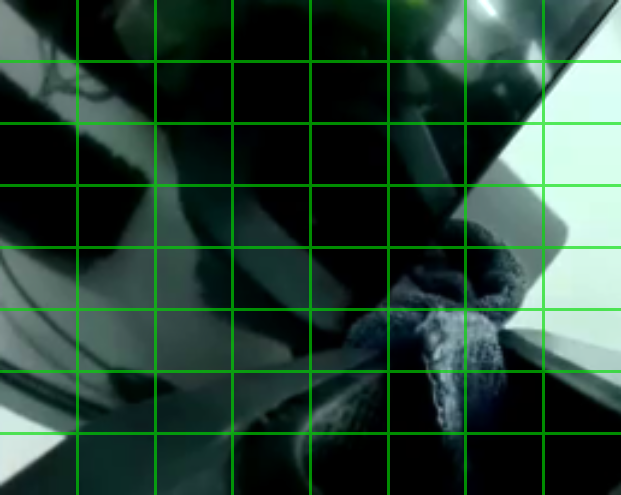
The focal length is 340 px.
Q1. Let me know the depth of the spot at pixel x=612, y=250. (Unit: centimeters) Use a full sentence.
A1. From the lens, the spot at pixel x=612, y=250 is about 70.8 cm away.

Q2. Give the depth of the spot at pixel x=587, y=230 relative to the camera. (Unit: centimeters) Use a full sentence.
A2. The depth of the spot at pixel x=587, y=230 is 64.7 cm.

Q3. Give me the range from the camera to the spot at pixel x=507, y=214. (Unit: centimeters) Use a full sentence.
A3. Relative to the camera, the spot at pixel x=507, y=214 sits at a depth of 23.1 cm.

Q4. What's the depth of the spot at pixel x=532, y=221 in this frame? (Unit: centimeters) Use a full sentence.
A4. The camera is separated from the spot at pixel x=532, y=221 by 23.9 cm.

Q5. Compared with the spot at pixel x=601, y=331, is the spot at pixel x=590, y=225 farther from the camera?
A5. Nope.

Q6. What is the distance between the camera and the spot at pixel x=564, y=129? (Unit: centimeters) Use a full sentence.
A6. The z-distance from the camera to the spot at pixel x=564, y=129 is 50.1 cm.

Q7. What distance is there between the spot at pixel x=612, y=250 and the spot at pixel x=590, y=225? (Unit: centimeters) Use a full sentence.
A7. The distance of the spot at pixel x=612, y=250 from the spot at pixel x=590, y=225 is about 18.1 cm.

